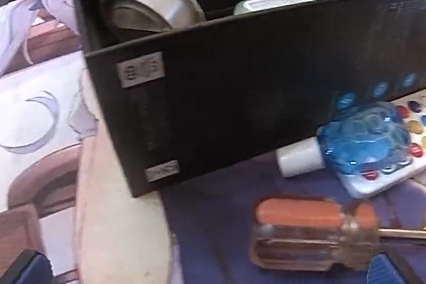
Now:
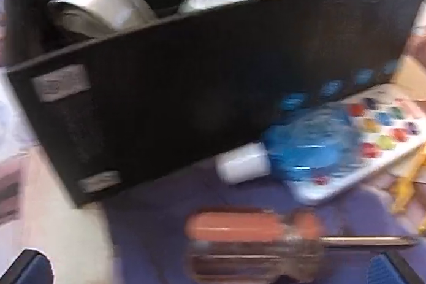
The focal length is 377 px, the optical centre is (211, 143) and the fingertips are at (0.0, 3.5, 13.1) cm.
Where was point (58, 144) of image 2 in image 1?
[125, 132]
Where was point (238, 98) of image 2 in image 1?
[293, 96]
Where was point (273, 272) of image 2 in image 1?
[330, 259]
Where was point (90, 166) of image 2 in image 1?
[154, 155]
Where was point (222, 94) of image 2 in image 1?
[277, 91]
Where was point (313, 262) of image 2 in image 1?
[368, 250]
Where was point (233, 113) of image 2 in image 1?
[288, 110]
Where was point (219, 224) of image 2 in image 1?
[284, 210]
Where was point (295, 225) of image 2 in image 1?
[352, 214]
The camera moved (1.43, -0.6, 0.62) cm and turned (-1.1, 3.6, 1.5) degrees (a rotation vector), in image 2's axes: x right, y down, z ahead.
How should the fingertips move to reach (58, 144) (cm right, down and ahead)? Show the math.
Match in image 1: (125, 132)
Lens distortion: too large to triangulate
Depth ≈ 11.5 cm
Right of the camera ≈ -4.9 cm
Down from the camera ≈ 0.0 cm
Offset = (right, down, depth) - fingertips = (-4.9, 0.0, 11.5) - (0.0, 3.5, 13.1) = (-4.9, -3.5, -1.6) cm
Would the fingertips close on that exact spot? no
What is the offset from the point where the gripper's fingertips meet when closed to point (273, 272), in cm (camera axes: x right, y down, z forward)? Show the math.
Match in image 1: (330, 259)
Lens distortion: too large to triangulate
Depth ≈ 11.6 cm
Right of the camera ≈ 2.0 cm
Down from the camera ≈ 4.2 cm
Offset = (right, down, depth) - fingertips = (2.0, 4.2, 11.6) - (0.0, 3.5, 13.1) = (2.0, 0.7, -1.5) cm
Would the fingertips close on that exact spot? maybe
